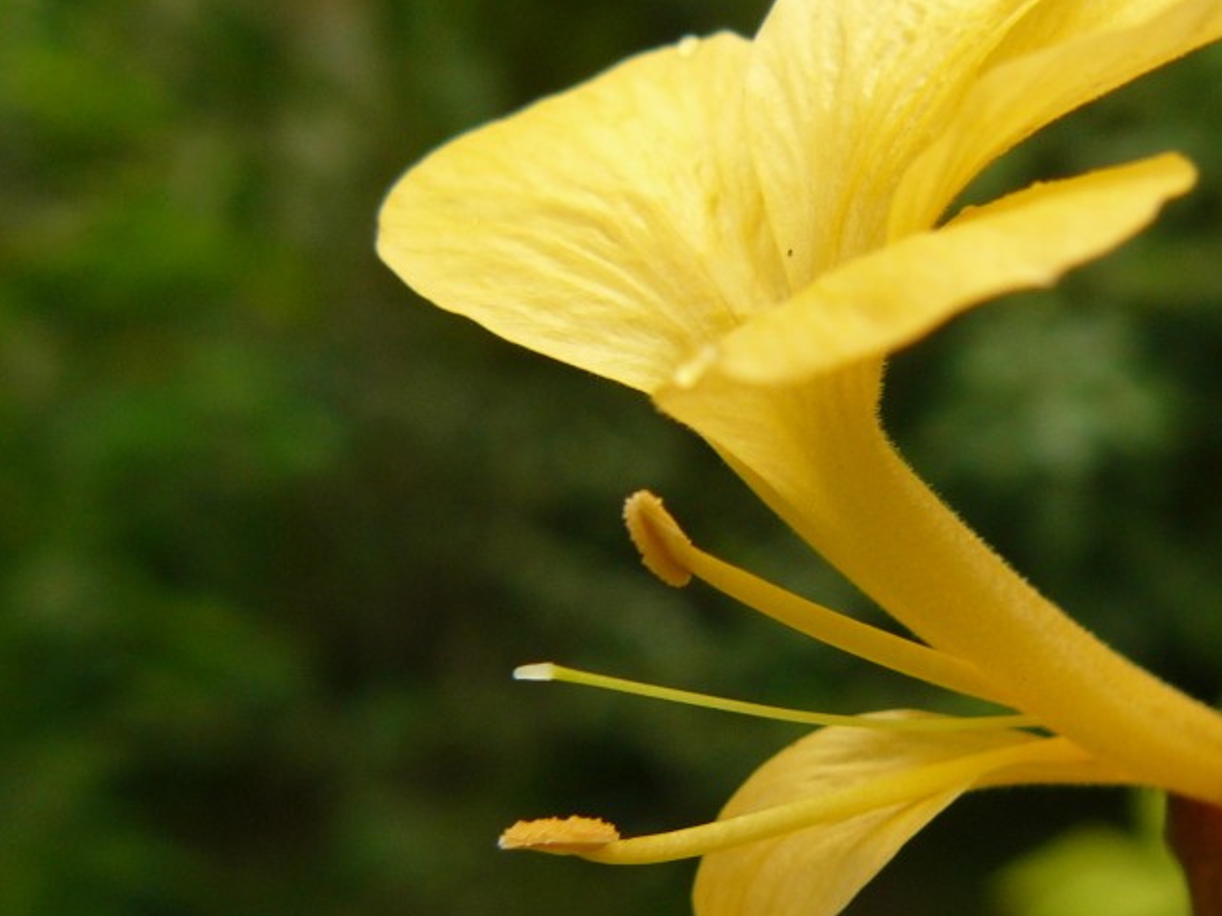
Give the depth of the spot at pixel <744, 276> relative to the camera. Answer in centimetres. -> 10.7
What depth does the camera see the stamen @ <821, 807> at in centimetres? -> 10.4
Is the camera more than 19 cm away from the flower petal @ <939, 278>? (yes/no) -> no
If I'm looking through this camera, how far away is the spot at pixel <907, 20> in centimetres? -> 10.5
Is the spot at pixel <1050, 697> less than 20 cm from the camera? (yes/no) -> yes
Could you tell me how far apart the flower petal @ <939, 278> and the stamen @ <821, 807> really are in centimetres? -> 2.3
Is it more than 8 cm from the camera to the spot at pixel <932, 71>? (yes/no) -> yes
So how far is the spot at pixel <907, 20> from the spot at pixel <744, 276> in centimetres? -> 1.1
